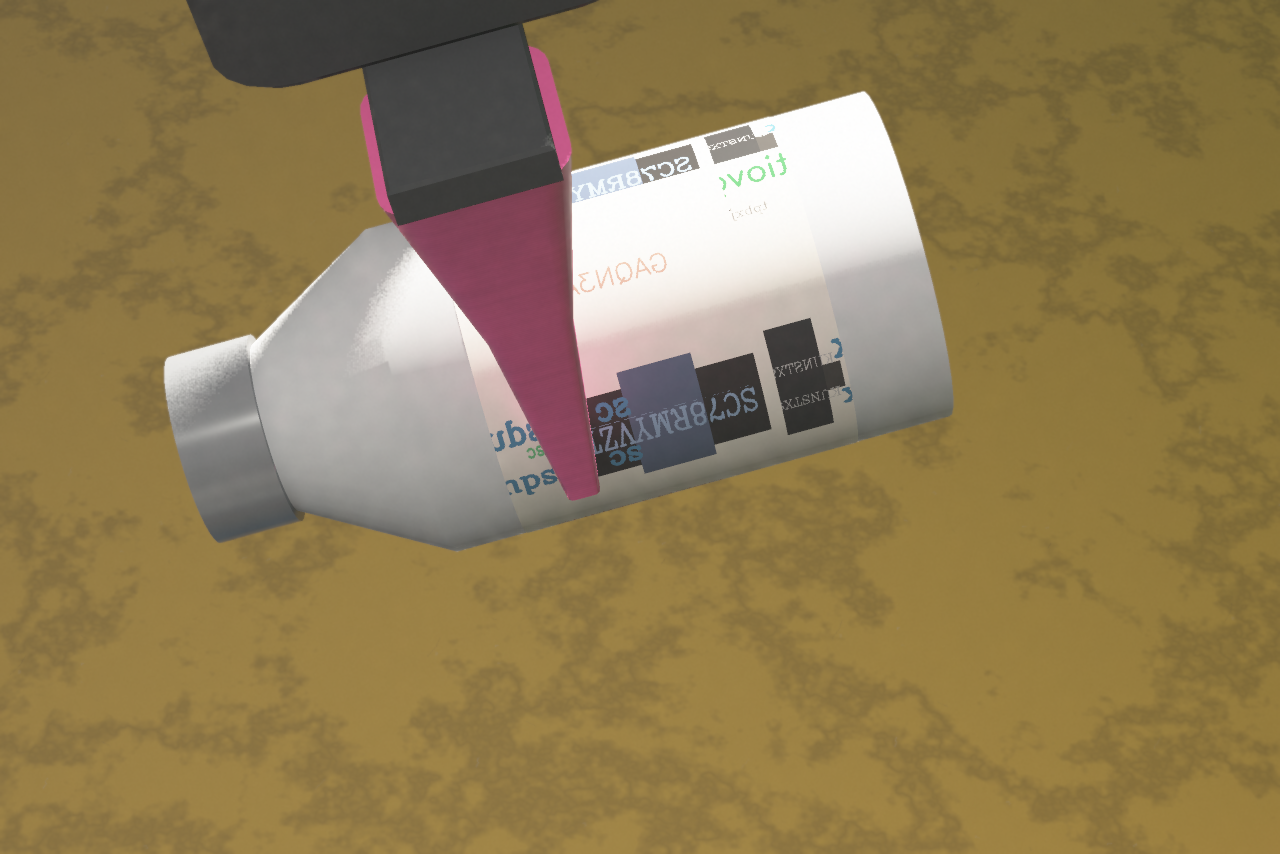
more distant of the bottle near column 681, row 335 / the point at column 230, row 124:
The point at column 230, row 124.
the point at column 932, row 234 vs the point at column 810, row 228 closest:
The point at column 810, row 228.
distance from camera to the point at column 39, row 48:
2.3 m.
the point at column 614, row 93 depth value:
2.3 m.
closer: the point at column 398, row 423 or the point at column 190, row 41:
The point at column 398, row 423.
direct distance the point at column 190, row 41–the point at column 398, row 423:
2.0 m.
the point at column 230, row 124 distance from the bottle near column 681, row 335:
1.9 m.
